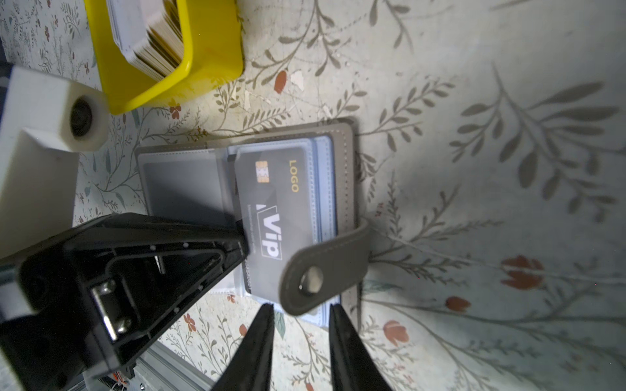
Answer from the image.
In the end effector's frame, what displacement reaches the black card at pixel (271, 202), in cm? 1.6 cm left, 2.7 cm up and 4.5 cm forward from the fingertips.
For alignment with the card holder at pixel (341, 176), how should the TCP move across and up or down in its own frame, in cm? To center the card holder at pixel (341, 176) on the tool axis, the gripper moves 1.9 cm right and 4.7 cm up.
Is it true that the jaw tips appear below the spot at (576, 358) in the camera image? No.
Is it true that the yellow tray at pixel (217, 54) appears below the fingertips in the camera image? No.
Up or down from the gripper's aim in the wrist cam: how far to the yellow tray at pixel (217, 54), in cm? Around 9.5 cm up, I think.
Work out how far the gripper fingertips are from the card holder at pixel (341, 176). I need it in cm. It measures 6.0 cm.
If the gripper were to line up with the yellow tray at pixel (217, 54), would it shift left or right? Easy: left.
